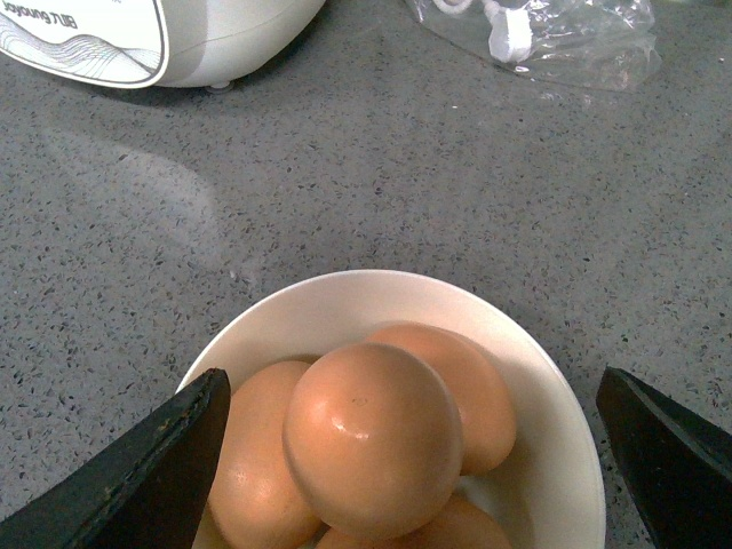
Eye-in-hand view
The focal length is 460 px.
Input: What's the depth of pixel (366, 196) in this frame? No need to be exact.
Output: It's about 24 cm away.
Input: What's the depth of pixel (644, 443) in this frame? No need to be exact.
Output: It's about 9 cm away.
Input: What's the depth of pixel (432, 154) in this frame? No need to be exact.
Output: It's about 26 cm away.
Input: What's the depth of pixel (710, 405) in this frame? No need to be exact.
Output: It's about 18 cm away.
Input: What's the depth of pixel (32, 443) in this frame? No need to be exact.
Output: It's about 16 cm away.
